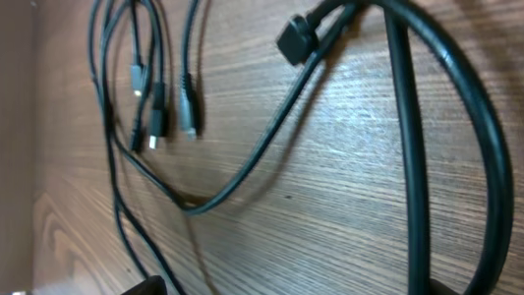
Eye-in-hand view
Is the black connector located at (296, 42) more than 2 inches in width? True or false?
False
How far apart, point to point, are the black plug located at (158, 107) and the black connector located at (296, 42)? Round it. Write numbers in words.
Six inches
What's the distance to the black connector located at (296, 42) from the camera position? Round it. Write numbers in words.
Six inches
